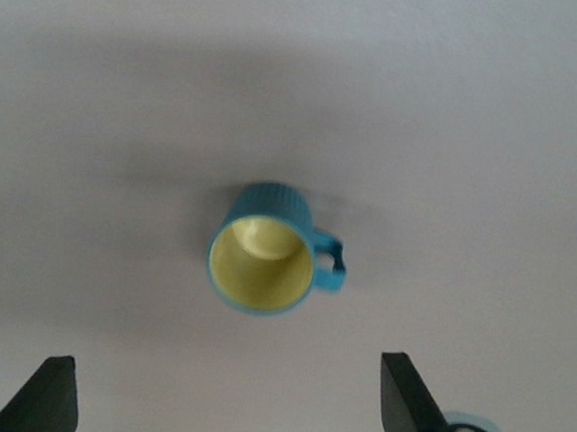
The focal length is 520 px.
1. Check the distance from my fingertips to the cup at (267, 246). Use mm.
316
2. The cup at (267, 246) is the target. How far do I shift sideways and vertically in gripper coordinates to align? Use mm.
17 right and 43 down
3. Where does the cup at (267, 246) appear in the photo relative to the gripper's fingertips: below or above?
above
